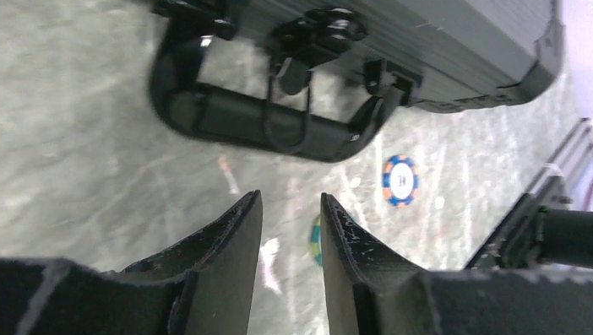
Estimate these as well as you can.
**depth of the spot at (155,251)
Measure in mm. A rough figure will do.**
172 mm

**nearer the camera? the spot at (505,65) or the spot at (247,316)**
the spot at (247,316)

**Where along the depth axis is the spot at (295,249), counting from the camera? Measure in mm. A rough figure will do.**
220 mm

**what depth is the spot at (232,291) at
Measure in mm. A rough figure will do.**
93 mm

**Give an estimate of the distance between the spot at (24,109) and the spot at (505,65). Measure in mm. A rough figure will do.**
230 mm

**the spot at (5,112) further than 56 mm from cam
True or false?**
true

